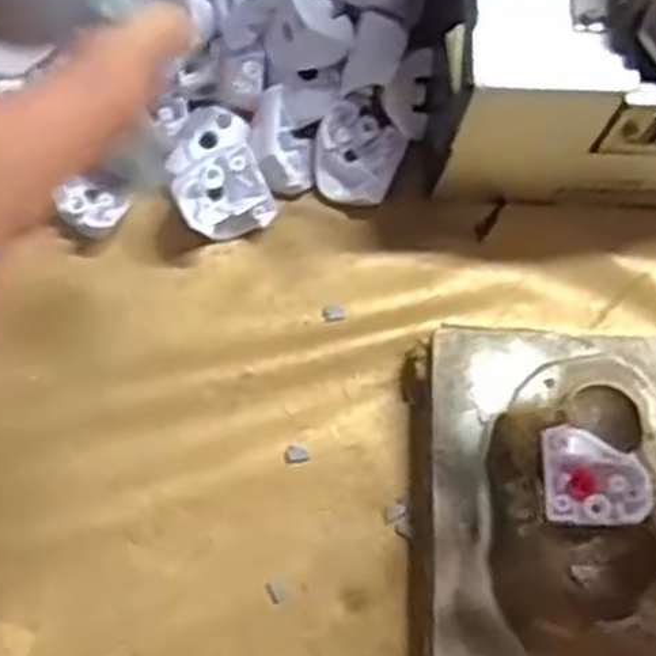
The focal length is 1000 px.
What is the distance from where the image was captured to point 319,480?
1.122 ft

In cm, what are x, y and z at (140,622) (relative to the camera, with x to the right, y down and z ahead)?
(-6.3, 9.9, 32.4)

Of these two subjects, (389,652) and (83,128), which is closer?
(83,128)

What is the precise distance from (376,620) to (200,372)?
0.343 ft

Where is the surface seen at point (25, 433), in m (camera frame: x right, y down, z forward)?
(-0.107, 0.037, 0.343)

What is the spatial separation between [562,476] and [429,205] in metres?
0.116

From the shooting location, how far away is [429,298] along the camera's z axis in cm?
37.0

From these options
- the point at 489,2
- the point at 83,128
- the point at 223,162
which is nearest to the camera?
the point at 83,128

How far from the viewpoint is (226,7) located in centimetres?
37.4

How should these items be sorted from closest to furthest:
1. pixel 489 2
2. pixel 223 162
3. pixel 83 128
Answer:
1. pixel 83 128
2. pixel 489 2
3. pixel 223 162

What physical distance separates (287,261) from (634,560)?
0.512 feet

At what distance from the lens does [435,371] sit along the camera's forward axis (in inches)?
13.20

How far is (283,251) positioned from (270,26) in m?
0.085

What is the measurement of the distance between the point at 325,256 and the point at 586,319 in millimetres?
97

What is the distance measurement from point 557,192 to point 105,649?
0.740 ft

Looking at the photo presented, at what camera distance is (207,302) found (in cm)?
36.0

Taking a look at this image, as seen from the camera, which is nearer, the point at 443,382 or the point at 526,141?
the point at 443,382

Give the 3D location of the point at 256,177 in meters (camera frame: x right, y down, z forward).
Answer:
(-0.026, -0.053, 0.361)

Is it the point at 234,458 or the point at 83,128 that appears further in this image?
the point at 234,458

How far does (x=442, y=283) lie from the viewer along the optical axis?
0.372 meters

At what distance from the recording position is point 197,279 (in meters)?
0.364

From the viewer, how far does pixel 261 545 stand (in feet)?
1.094

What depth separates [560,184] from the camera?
37.2 cm
